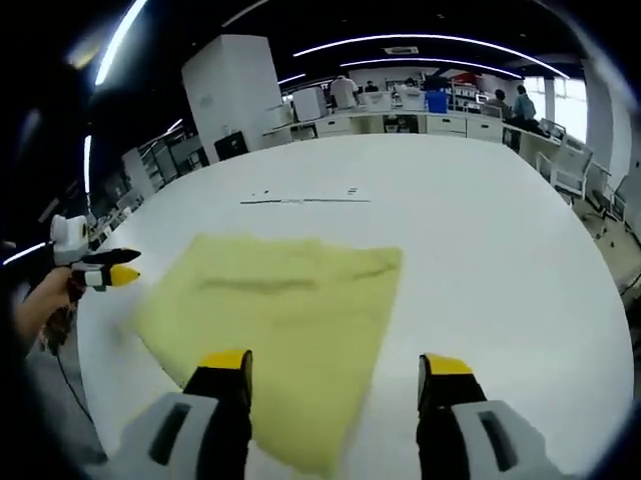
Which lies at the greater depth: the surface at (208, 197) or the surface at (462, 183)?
surface at (208, 197)
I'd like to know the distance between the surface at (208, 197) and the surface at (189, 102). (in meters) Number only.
3.08
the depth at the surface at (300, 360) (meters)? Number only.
0.15
